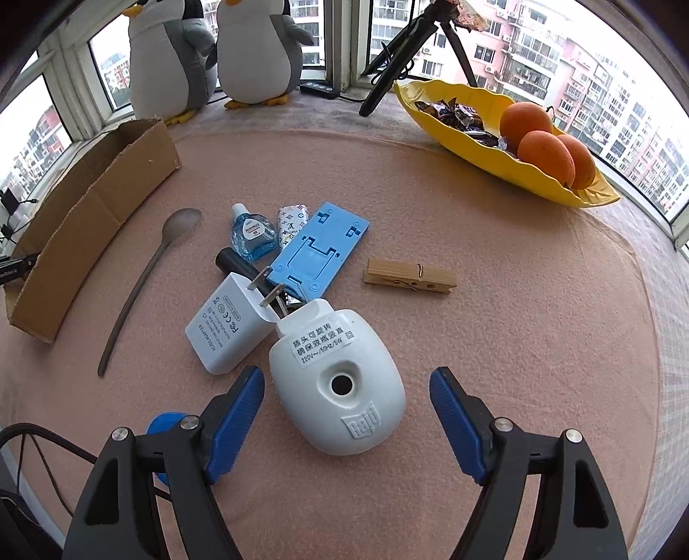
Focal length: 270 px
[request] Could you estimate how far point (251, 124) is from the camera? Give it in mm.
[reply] 273
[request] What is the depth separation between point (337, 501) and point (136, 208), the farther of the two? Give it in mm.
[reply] 93
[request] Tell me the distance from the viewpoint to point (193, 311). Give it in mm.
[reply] 161
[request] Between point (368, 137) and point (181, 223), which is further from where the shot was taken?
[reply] point (368, 137)
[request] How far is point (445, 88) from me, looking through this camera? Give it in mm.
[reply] 251
